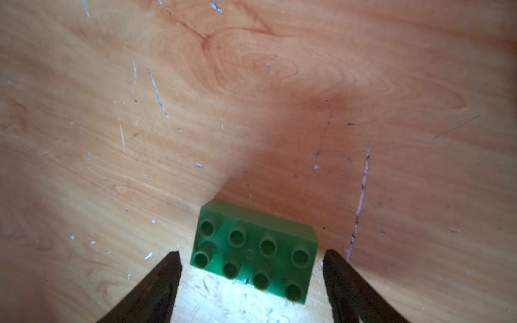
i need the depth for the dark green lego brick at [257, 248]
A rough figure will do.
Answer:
Approximately 9 cm
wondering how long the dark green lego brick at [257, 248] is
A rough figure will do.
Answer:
Approximately 6 cm
